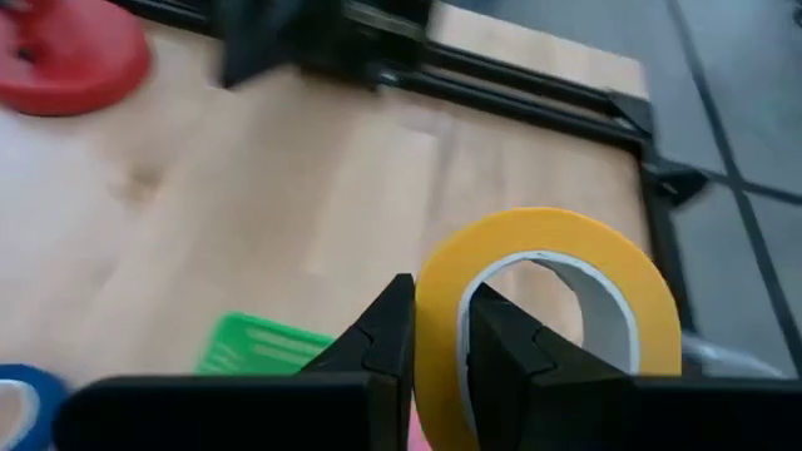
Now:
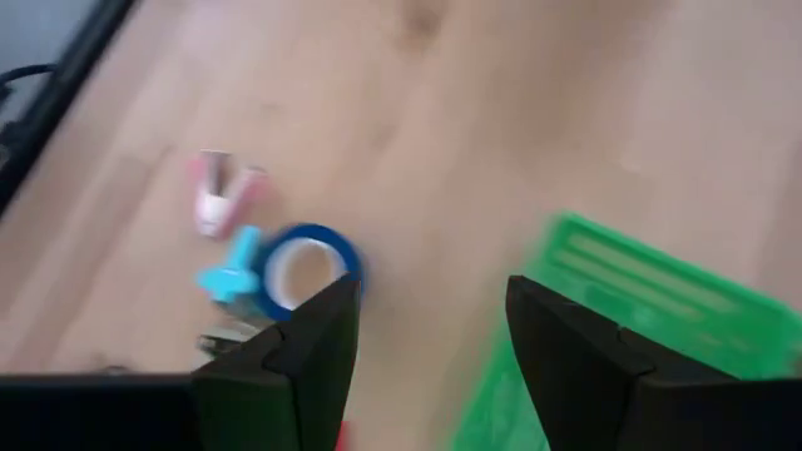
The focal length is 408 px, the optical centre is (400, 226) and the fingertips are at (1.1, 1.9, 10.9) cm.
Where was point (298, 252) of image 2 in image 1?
out of view
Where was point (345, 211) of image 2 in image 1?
[56, 342]
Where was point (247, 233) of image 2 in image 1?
out of view
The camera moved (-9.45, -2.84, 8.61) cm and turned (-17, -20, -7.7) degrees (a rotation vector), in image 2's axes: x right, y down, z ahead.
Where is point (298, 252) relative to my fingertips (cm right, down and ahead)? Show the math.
Match in image 1: out of view, so can't triangulate
Depth by eye ≈ 25.1 cm
Right of the camera = (x - centre x) · depth / focal length = (298 - 400) · 25.1 / 408 = -6.3 cm
Down from the camera = (y - centre y) · depth / focal length = (252 - 226) · 25.1 / 408 = 1.6 cm
Offset = (right, down, depth) - fingertips = (-6.3, 1.6, 25.1) - (1.1, 1.9, 10.9) = (-7.4, -0.3, 14.2) cm
If I closed now, would that point be between the fingertips? no
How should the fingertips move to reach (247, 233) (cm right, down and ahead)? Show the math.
Match in image 1: out of view, so can't triangulate
Depth by eye ≈ 24.6 cm
Right of the camera = (x - centre x) · depth / focal length = (247 - 400) · 24.6 / 408 = -9.2 cm
Down from the camera = (y - centre y) · depth / focal length = (233 - 226) · 24.6 / 408 = 0.4 cm
Offset = (right, down, depth) - fingertips = (-9.2, 0.4, 24.6) - (1.1, 1.9, 10.9) = (-10.3, -1.5, 13.7) cm
If I closed now, would that point be between the fingertips? no
